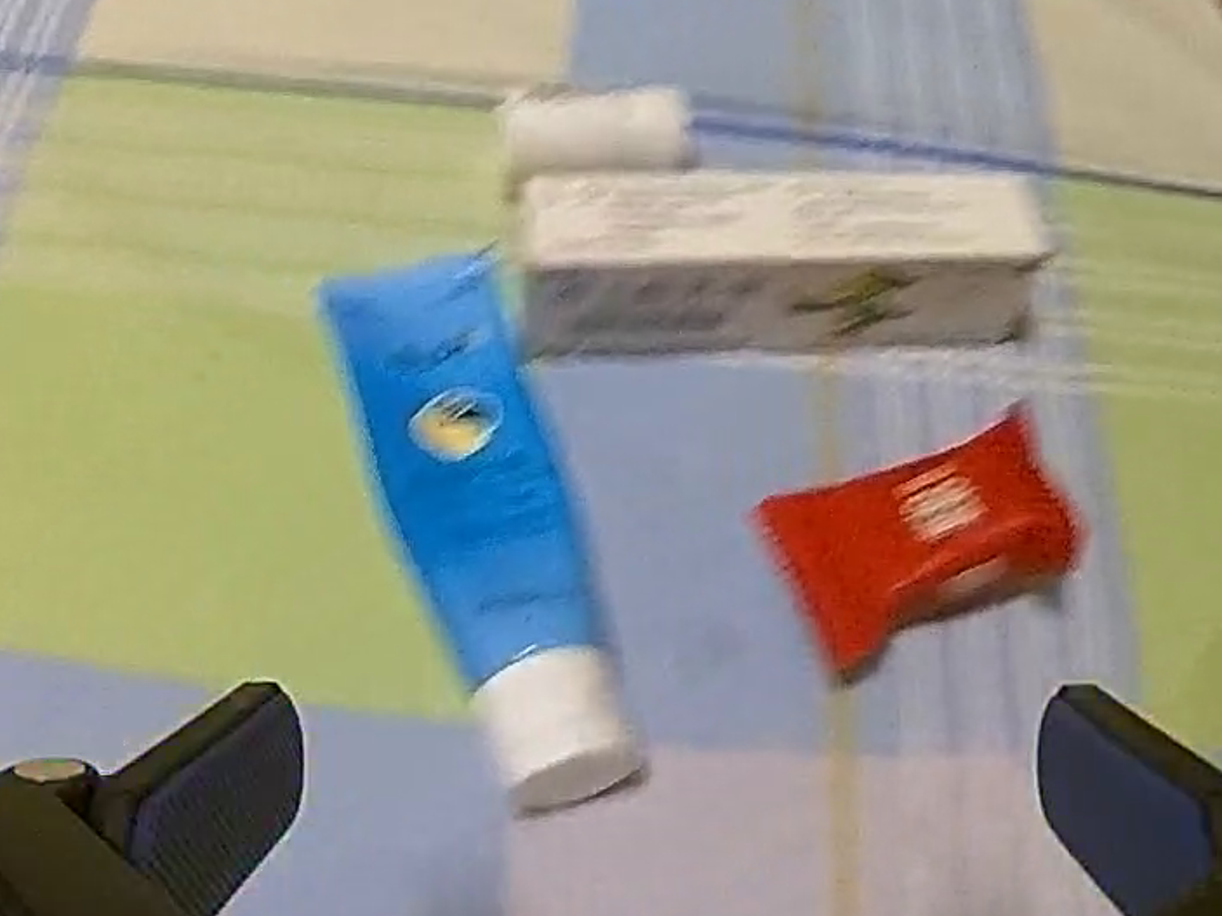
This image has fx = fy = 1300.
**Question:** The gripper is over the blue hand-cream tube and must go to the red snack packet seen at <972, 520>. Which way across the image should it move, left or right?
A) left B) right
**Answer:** B

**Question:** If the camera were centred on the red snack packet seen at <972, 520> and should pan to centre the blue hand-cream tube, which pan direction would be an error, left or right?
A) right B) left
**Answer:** A

